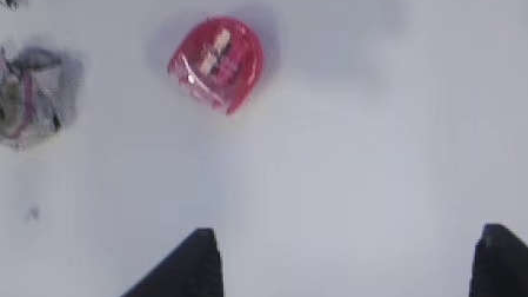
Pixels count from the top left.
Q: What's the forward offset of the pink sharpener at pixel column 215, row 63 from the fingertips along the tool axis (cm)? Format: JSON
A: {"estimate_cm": 15}
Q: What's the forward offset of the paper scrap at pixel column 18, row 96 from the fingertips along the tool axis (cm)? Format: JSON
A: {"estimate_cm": 14}
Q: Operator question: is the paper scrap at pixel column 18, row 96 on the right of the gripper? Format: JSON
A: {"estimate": false}
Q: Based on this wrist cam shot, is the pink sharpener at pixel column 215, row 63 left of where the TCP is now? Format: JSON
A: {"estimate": true}
